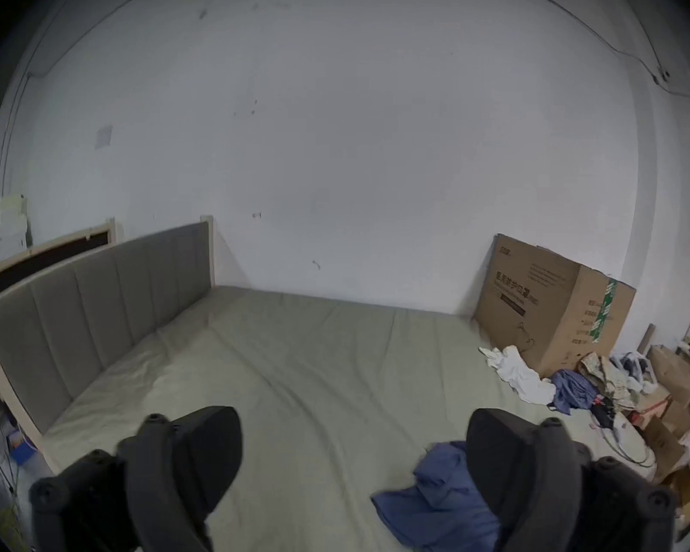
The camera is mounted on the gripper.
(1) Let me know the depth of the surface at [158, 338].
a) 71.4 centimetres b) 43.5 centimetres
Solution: a
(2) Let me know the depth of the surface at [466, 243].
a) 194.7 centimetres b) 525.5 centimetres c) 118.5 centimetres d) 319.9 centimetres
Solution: c
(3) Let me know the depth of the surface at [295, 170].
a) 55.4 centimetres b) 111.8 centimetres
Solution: b
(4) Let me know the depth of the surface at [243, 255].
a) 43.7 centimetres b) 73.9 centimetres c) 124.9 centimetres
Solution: c
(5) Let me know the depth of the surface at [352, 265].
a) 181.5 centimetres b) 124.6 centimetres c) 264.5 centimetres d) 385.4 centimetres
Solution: b
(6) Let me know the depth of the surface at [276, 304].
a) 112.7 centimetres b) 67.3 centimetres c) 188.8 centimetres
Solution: a
